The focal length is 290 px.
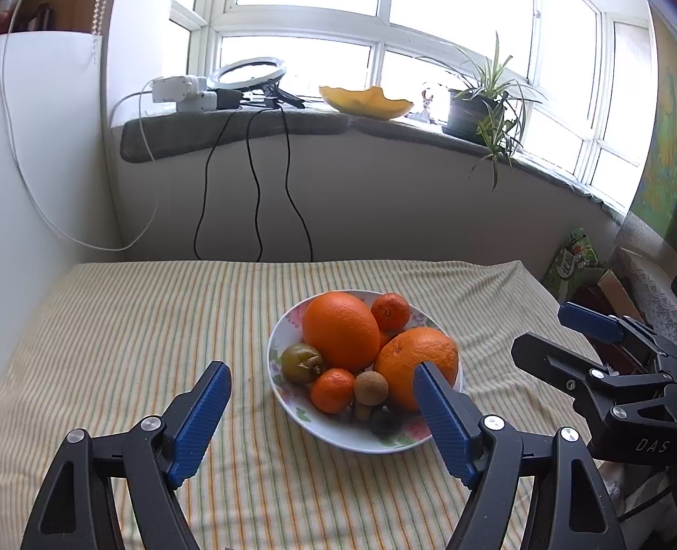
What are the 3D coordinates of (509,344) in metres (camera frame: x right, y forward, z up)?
(0.226, 0.323, -0.087)

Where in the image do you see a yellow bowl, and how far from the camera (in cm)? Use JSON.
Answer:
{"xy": [366, 101], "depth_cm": 43.7}

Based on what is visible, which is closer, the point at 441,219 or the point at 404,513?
the point at 404,513

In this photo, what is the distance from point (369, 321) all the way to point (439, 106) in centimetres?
121.8

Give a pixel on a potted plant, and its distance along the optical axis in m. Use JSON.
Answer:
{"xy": [483, 103], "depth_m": 0.438}

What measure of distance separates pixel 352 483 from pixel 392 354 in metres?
0.107

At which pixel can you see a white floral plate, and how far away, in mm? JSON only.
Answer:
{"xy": [281, 389], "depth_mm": 206}

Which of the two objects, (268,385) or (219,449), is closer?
(219,449)

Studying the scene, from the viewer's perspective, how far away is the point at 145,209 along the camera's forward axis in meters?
0.455

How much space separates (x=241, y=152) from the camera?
436 millimetres

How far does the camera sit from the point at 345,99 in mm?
452

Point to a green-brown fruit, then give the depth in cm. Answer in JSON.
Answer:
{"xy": [300, 362], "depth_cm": 21.0}

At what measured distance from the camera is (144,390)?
0.204m

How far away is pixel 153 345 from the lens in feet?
0.813

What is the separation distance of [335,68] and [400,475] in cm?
133.9

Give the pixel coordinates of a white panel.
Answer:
(24, 164)

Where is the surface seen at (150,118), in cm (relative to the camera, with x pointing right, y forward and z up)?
(-32.7, 37.7, 28.5)

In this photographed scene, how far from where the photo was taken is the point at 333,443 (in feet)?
0.571

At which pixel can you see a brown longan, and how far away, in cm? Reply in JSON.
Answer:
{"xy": [370, 388], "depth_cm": 19.5}

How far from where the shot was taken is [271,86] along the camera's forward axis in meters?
0.561

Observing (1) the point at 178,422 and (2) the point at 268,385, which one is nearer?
(1) the point at 178,422

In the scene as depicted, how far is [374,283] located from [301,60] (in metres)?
1.109

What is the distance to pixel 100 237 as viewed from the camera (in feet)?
1.330
